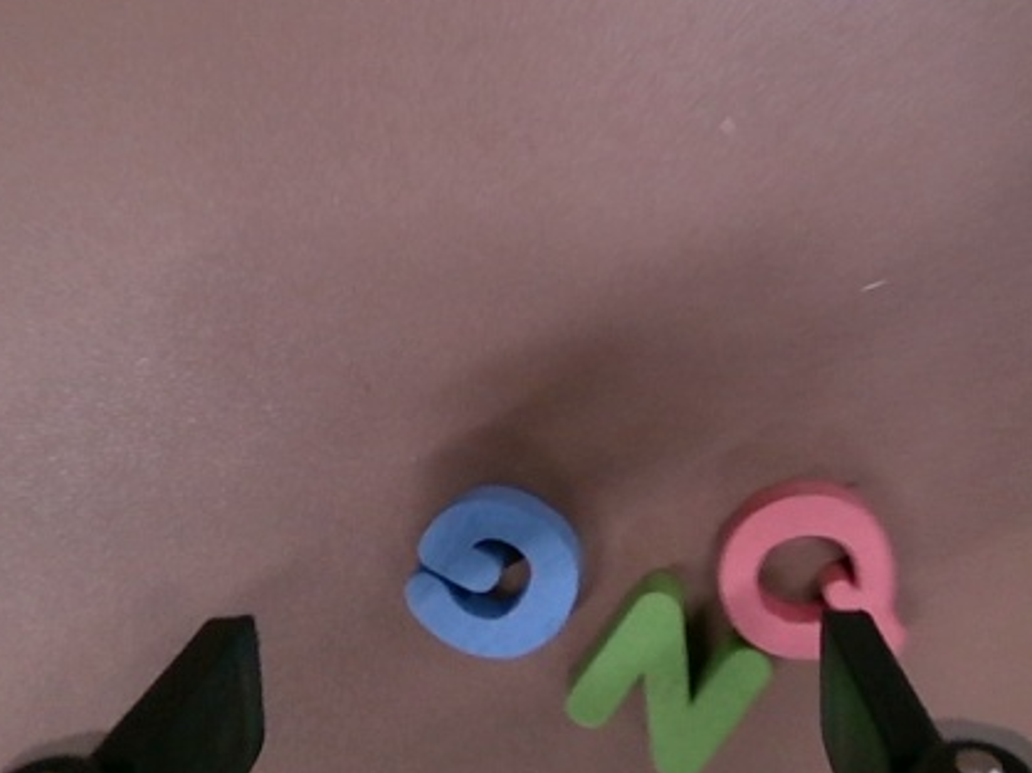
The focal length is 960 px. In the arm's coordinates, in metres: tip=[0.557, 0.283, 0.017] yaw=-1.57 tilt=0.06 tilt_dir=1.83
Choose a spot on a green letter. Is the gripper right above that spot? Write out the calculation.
Green letter: at (643, 643)
Where the gripper would land: (549, 592)
Offset right in the image ≈ 0.017 m
Offset up in the image ≈ -0.010 m
Image right, in the arm's axes = (cos(yaw), sin(yaw)) = (cos(-1.57), sin(-1.57)) = (0.001, -1.000)
Image up, in the arm's axes = (-sin(yaw), cos(yaw)) = (1.000, 0.001)
Move = offset right * image right + offset up * image up = 0.017 * (0.001, -1.000) + (-0.010) * (1.000, 0.001) = (-0.010, -0.017) m
Goal = tip + move = (0.557, 0.283) + (-0.010, -0.017) = (0.547, 0.266) m
Length of the move = sqrt((-0.010)^2 + (-0.017)^2) = 0.01972 m
Lined up (within 0.02 m)? 0.01972 < 0.02, so yes
